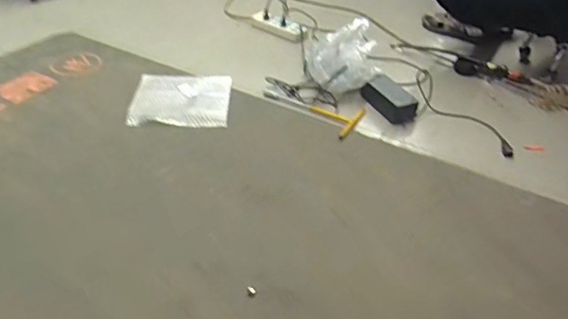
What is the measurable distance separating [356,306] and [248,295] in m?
0.199

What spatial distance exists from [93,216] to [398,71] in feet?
4.298

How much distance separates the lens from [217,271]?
0.870 meters

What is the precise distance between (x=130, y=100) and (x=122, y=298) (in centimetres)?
72.4

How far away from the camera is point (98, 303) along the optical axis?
31.06 inches

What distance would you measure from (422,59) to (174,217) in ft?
4.590

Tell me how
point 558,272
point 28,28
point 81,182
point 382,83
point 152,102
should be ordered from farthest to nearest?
point 28,28
point 382,83
point 152,102
point 81,182
point 558,272

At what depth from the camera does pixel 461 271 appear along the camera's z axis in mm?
877

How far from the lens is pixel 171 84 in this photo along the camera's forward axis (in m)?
1.472

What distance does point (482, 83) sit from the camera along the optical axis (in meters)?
1.769

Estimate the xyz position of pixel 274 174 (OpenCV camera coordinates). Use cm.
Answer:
(-2.4, 3.8, 113.1)

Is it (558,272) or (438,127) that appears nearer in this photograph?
(558,272)

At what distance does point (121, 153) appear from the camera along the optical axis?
115.2 centimetres

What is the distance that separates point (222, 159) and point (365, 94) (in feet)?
1.976

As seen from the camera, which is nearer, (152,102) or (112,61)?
(152,102)

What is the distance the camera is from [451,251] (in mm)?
918

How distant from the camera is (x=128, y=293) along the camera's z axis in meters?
0.813

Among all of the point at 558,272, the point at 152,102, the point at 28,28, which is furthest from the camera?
the point at 28,28

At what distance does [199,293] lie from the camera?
2.723 feet

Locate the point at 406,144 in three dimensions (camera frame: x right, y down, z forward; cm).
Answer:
(36.7, -4.5, 135.2)

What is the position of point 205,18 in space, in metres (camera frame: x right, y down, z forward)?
(-0.358, -0.640, 2.069)

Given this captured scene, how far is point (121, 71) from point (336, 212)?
0.962 meters
